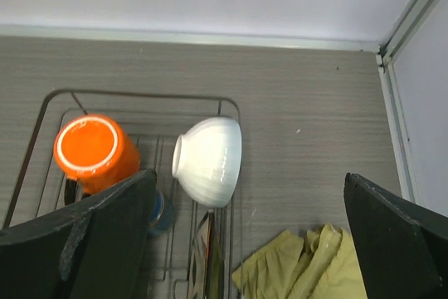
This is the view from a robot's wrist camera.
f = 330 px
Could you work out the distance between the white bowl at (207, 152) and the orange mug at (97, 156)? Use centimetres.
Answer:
The distance is about 13.2 cm.
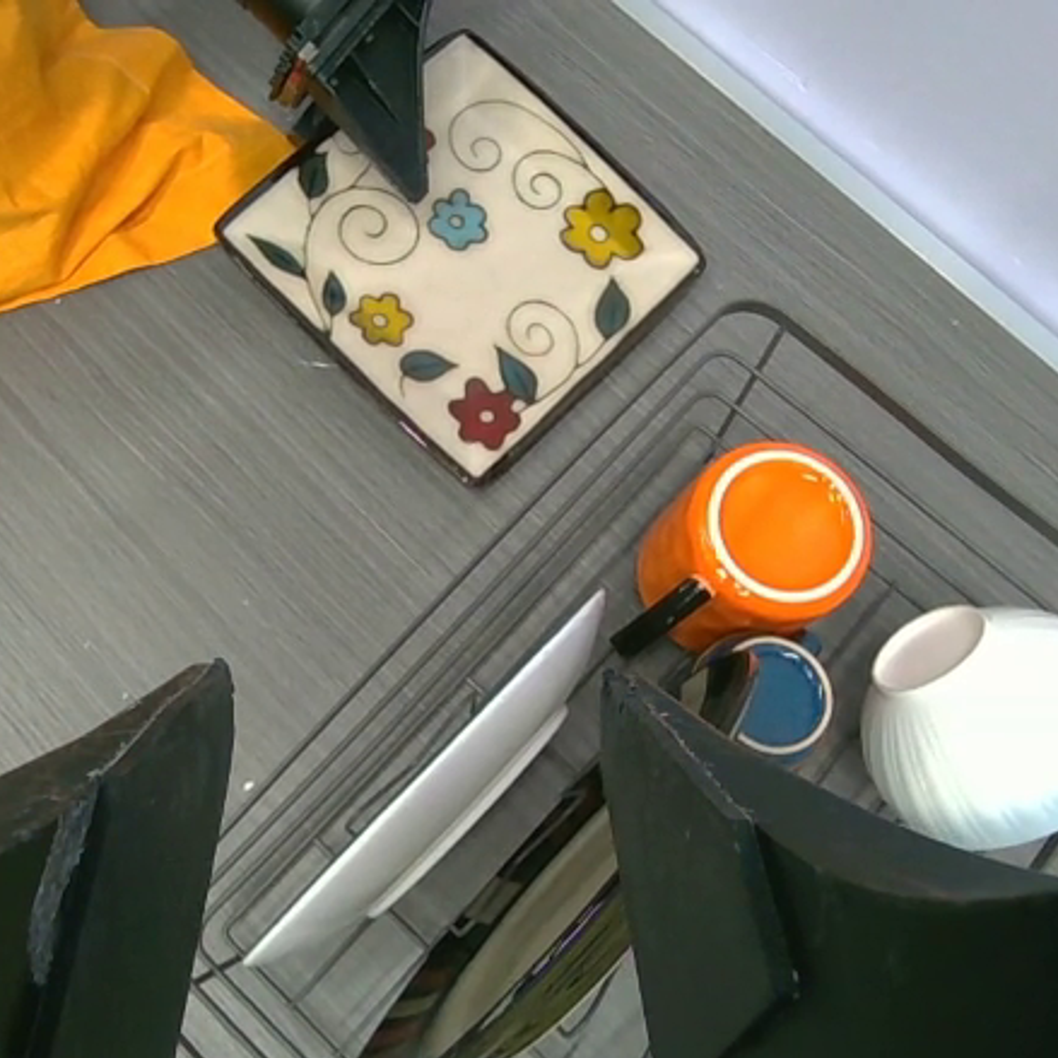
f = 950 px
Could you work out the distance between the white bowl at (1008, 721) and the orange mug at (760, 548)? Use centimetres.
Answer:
The distance is about 11.9 cm.
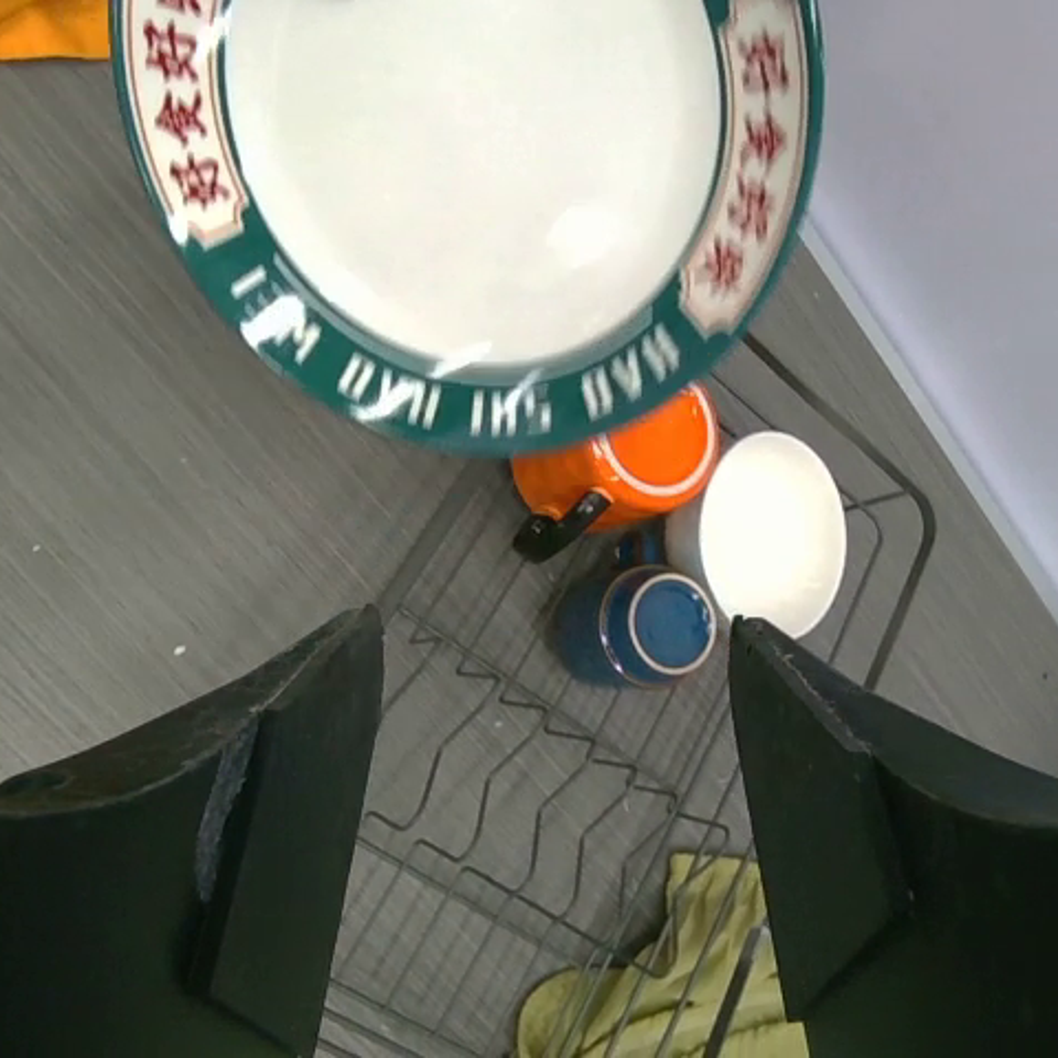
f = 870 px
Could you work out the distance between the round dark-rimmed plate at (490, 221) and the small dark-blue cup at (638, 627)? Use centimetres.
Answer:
The distance is about 21.7 cm.
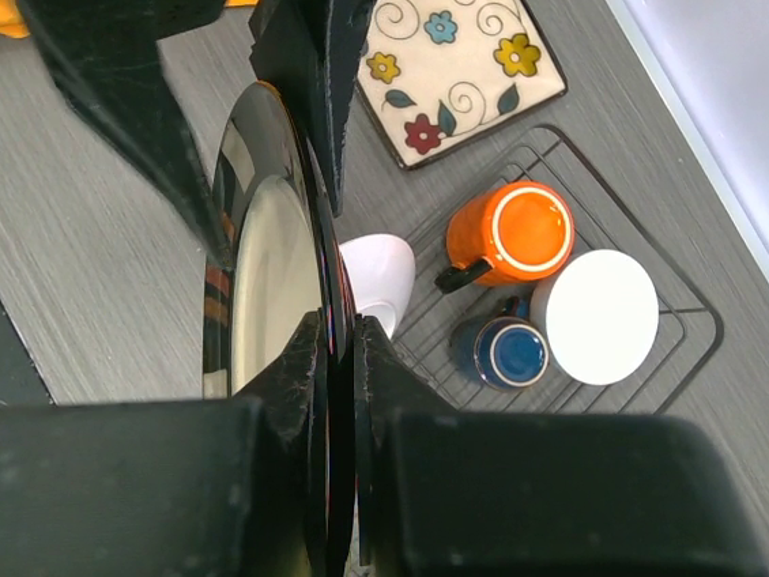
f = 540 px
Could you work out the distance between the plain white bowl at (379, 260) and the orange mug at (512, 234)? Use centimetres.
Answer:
The distance is about 12.7 cm.
